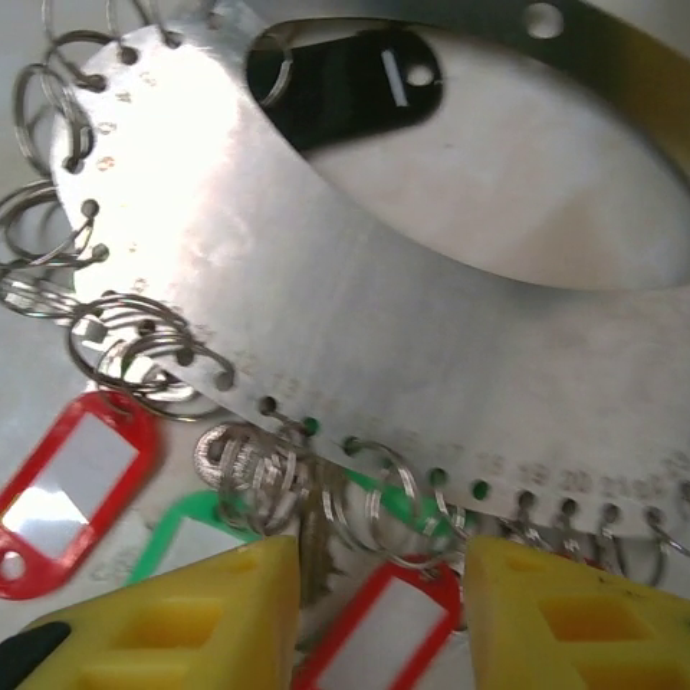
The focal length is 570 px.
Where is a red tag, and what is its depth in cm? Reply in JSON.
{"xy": [94, 460], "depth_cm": 12.0}
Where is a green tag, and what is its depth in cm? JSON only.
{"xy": [189, 535], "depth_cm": 12.1}
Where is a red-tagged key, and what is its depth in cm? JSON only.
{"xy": [400, 618], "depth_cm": 12.5}
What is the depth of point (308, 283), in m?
0.128
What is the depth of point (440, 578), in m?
0.123
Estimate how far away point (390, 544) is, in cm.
12.5
